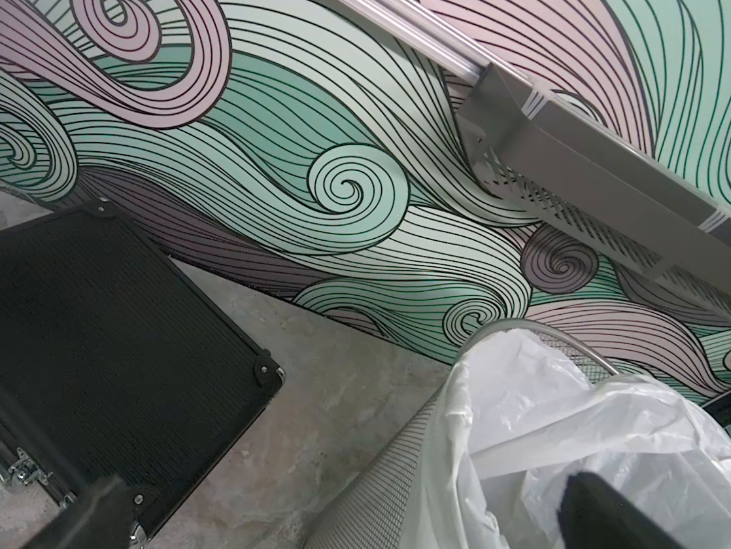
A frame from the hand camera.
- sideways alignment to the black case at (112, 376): Left: 20.8 cm.
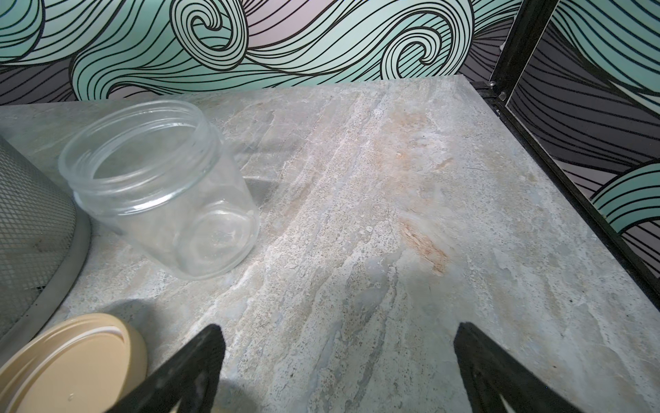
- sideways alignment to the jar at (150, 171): Left: 9.7 cm.
